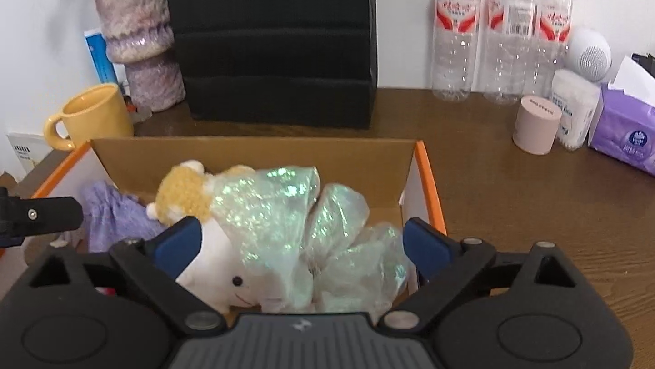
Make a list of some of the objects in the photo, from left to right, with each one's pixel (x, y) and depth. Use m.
yellow mug: [100, 111]; 0.381 m
purple cloth: [111, 216]; 0.271 m
yellow plush toy: [186, 190]; 0.259 m
white plush toy: [216, 276]; 0.204 m
iridescent plastic bag: [263, 214]; 0.207 m
iridescent plastic bag: [338, 217]; 0.217 m
iridescent plastic bag: [368, 276]; 0.186 m

